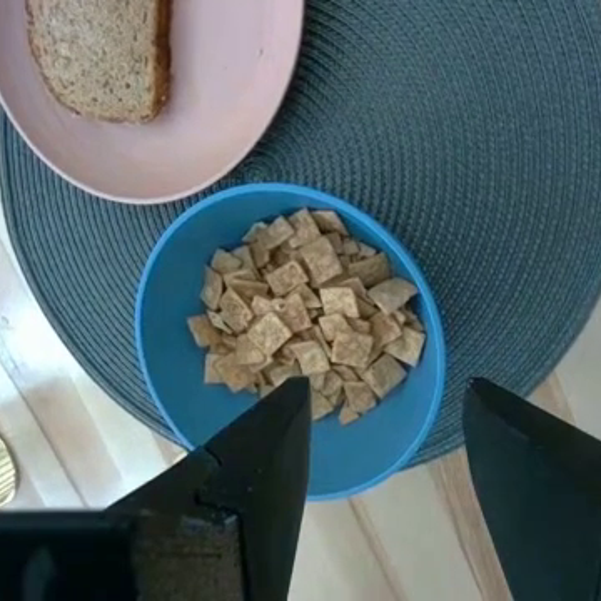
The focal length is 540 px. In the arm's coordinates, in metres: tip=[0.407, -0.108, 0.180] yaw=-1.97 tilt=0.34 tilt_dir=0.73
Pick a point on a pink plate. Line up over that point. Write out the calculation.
Pink plate: at (146, 164)
Spot straight below the gripper: (469, 274)
Gap right in the image ≈ -0.179 m
Gap up in the image ≈ 0.059 m
Image right, in the arm's axes = (cos(yaw), sin(yaw)) = (cos(-1.97), sin(-1.97)) = (-0.389, -0.921)
Image up, in the arm's axes = (-sin(yaw), cos(yaw)) = (0.921, -0.389)
Move = gap right · image right + gap up · image up = -0.179 · (-0.389, -0.921) + 0.059 · (0.921, -0.389) = (0.124, 0.142) m
New position = tip + move = (0.407, -0.108) + (0.124, 0.142) = (0.531, 0.034) m
Distance to move = √(0.124² + 0.142²) = 0.189 m
Lined up before the move (within 0.02 m)? 0.189 ≥ 0.02, so no
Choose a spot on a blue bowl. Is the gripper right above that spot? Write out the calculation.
Blue bowl: at (361, 451)
Spot straight below the gripper: (469, 274)
Gap right in the image ≈ -0.045 m
Gap up in the image ≈ -0.084 m
Image right, in the arm's axes = (cos(yaw), sin(yaw)) = (cos(-1.97), sin(-1.97)) = (-0.389, -0.921)
Image up, in the arm's axes = (-sin(yaw), cos(yaw)) = (0.921, -0.389)
Move = gap right · image right + gap up · image up = -0.045 · (-0.389, -0.921) + (-0.084) · (0.921, -0.389) = (-0.060, 0.074) m
New position = tip + move = (0.407, -0.108) + (-0.060, 0.074) = (0.347, -0.034) m
Distance to move = √((-0.060)² + 0.074²) = 0.095 m
Lined up (within 0.02 m)? 0.095 ≥ 0.02, so no
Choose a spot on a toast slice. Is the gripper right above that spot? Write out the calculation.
Toast slice: at (97, 39)
Spot straight below the gripper: (469, 274)
Gap right in the image ≈ -0.195 m
Gap up in the image ≈ 0.123 m
Image right, in the arm's axes = (cos(yaw), sin(yaw)) = (cos(-1.97), sin(-1.97)) = (-0.389, -0.921)
Image up, in the arm's axes = (-sin(yaw), cos(yaw)) = (0.921, -0.389)
Move = gap right · image right + gap up · image up = -0.195 · (-0.389, -0.921) + 0.123 · (0.921, -0.389) = (0.189, 0.132) m
New position = tip + move = (0.407, -0.108) + (0.189, 0.132) = (0.596, 0.024) m
Distance to move = √(0.189² + 0.132²) = 0.231 m
Lined up (within 0.02 m)? 0.231 ≥ 0.02, so no
